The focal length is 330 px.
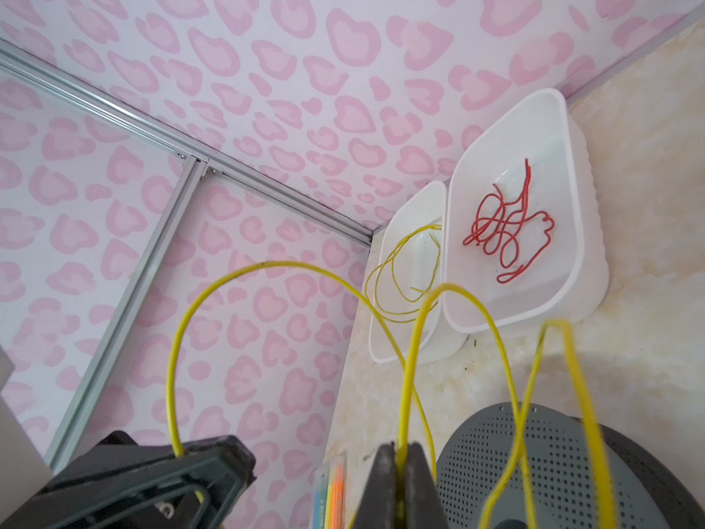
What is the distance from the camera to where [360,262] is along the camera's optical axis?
0.870 meters

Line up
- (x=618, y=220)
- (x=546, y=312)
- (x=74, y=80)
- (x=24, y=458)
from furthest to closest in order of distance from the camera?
(x=74, y=80) → (x=618, y=220) → (x=546, y=312) → (x=24, y=458)

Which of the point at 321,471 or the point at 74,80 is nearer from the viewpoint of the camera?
the point at 321,471

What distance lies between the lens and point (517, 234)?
378mm

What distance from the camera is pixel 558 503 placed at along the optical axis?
18.9 cm

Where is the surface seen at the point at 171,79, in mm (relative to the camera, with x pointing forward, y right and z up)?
(610, -293, 287)

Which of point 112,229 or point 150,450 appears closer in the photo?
point 150,450

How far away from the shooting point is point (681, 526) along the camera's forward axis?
6.91 inches

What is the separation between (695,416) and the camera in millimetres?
188

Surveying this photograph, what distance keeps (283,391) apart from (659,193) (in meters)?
0.694

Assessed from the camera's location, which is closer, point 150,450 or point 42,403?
point 150,450

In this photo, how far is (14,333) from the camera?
58.9 cm

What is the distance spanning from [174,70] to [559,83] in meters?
0.583

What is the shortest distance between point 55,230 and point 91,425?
31.0 cm

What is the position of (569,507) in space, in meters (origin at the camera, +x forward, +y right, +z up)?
(0.183, 0.132, -0.138)

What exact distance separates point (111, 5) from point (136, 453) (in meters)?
0.606

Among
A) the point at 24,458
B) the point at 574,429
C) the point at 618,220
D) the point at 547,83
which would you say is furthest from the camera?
the point at 547,83

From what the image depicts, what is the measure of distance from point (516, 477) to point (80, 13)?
768 mm

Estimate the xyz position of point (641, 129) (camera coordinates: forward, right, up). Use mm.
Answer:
(286, 275, 121)

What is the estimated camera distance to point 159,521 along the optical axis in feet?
0.501

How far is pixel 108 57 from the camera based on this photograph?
608 millimetres

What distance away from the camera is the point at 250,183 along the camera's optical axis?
2.512ft

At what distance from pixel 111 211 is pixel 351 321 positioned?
19.94 inches
